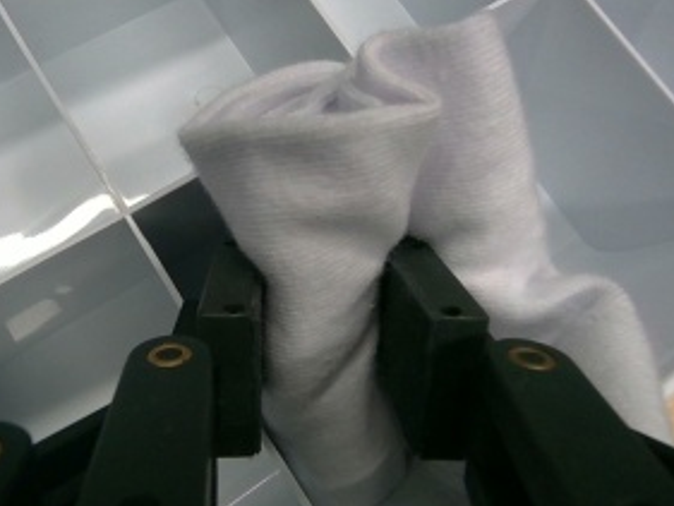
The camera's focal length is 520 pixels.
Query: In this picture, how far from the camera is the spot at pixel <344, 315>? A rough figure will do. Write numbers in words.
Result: Eighty-nine millimetres.
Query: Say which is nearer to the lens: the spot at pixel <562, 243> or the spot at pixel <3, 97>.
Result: The spot at pixel <3, 97>.
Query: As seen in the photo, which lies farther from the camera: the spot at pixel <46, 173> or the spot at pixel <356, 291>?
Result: The spot at pixel <46, 173>.
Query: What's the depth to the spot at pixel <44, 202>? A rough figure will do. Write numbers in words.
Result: Two hundred eighteen millimetres.
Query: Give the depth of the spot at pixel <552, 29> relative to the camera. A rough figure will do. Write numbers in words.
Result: Two hundred thirty-five millimetres.
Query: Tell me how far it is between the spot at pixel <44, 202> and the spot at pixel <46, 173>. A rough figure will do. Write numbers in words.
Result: Fourteen millimetres.
